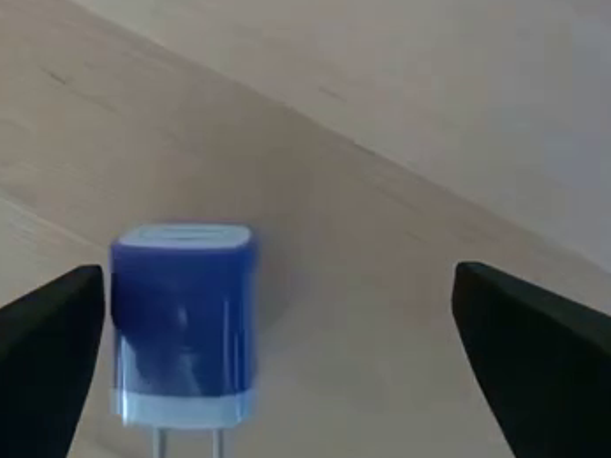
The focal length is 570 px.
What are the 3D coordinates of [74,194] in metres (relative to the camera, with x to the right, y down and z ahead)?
(-0.055, -0.008, 0.130)

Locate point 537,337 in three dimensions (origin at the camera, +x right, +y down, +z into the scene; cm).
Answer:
(3.3, 1.5, 8.8)

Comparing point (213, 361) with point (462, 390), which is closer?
point (213, 361)

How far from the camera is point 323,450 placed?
5.57 inches

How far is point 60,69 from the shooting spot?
12.5 cm

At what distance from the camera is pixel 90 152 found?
12.8 centimetres

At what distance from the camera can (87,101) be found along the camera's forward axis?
0.413 feet

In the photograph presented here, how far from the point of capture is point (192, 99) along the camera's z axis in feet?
0.414

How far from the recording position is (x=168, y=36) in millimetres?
124

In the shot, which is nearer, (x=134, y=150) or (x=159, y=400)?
(x=159, y=400)

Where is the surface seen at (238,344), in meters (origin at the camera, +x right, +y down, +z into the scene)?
(-0.013, 0.022, 0.109)

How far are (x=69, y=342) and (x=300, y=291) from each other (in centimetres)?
6.0

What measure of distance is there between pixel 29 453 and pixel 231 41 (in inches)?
3.54

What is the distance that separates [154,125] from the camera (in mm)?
127

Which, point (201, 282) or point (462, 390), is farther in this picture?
point (462, 390)

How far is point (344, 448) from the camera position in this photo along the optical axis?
14.2cm

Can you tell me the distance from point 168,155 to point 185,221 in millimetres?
16

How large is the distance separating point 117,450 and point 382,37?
117mm

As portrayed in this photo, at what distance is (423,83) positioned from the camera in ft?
0.414

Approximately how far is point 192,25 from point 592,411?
10.2 centimetres

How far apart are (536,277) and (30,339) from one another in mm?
106
